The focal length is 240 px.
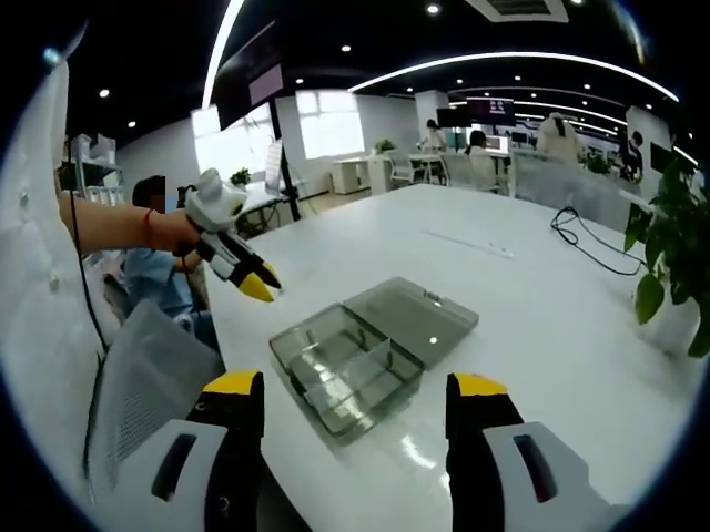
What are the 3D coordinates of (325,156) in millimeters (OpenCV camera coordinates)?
(-691, -2593, 4852)

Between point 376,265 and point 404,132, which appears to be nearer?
point 376,265

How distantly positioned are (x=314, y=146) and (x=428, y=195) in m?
4.552

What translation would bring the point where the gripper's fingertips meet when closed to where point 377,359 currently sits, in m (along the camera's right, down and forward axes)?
(0.020, 0.038, 0.125)

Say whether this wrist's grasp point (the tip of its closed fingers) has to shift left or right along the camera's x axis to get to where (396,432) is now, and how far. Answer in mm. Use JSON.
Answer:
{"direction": "right", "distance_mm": 37}

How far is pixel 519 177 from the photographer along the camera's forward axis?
130.8 cm

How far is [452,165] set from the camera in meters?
1.997

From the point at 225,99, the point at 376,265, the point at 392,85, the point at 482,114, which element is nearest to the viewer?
the point at 376,265

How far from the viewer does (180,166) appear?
3.390m

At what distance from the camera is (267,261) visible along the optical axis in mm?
612

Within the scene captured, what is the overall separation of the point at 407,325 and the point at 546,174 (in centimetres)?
122.9

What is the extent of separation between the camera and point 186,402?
189mm

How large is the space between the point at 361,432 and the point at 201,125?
17.772 feet

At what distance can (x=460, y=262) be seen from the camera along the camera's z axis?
1.518 ft

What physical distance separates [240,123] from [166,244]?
16.592ft

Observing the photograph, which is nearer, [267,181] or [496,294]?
[496,294]

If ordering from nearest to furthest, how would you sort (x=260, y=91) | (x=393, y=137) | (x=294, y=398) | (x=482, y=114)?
(x=294, y=398) < (x=260, y=91) < (x=482, y=114) < (x=393, y=137)

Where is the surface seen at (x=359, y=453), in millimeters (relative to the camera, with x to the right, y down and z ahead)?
(4, 180, 180)

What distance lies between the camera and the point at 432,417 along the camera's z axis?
20.3 centimetres

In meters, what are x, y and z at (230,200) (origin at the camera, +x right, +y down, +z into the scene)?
(-0.167, -0.094, 0.270)

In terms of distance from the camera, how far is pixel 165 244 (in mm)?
247

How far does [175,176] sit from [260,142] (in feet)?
6.302

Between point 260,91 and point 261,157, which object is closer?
point 260,91

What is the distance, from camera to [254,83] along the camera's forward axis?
25.55 inches

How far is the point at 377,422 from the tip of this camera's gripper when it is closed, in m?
0.128

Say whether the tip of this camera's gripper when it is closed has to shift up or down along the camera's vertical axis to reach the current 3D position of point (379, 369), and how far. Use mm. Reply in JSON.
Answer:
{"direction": "down", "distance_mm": 58}

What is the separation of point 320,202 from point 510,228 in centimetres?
429.2
